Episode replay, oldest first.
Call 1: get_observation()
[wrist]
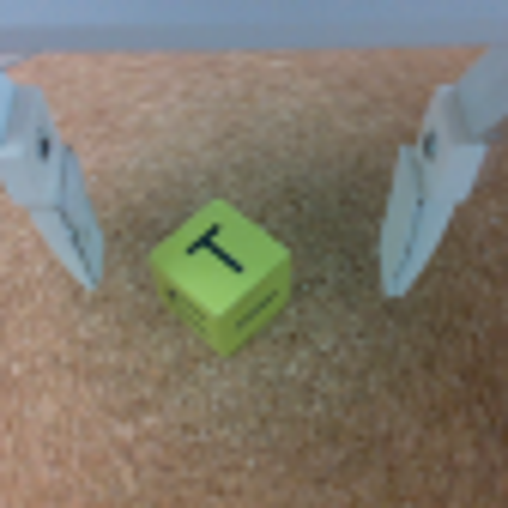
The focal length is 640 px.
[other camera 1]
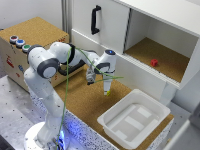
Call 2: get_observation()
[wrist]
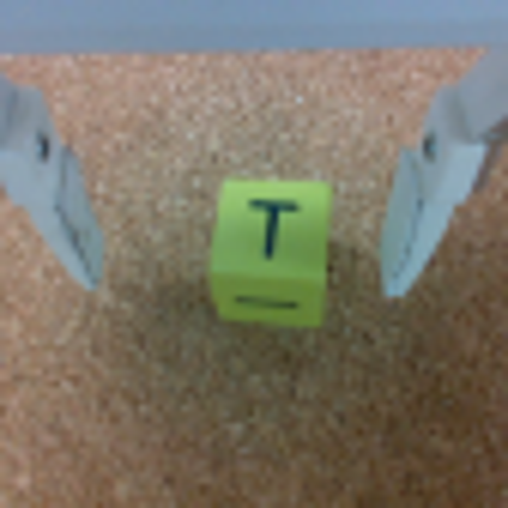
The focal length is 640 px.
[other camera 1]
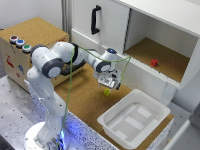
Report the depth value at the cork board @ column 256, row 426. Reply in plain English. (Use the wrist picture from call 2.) That's 19.5 centimeters.
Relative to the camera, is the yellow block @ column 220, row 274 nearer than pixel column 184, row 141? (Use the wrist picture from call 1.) yep
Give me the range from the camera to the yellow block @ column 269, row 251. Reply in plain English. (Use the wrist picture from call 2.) Estimated at 18.6 centimeters.
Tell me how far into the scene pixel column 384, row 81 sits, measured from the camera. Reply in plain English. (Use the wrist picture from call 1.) Looks like 30.4 centimeters.
